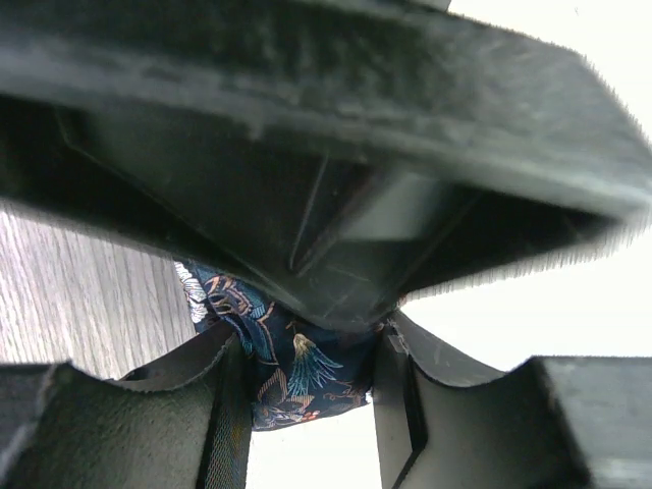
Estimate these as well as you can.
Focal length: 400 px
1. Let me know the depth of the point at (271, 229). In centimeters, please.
6.6 centimeters from the camera.
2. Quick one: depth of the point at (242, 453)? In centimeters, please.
Looks like 9.9 centimeters.
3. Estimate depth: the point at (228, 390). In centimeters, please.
The camera is 8.2 centimeters from the point at (228, 390).
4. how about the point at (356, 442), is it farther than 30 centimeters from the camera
no
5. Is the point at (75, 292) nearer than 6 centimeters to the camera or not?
no
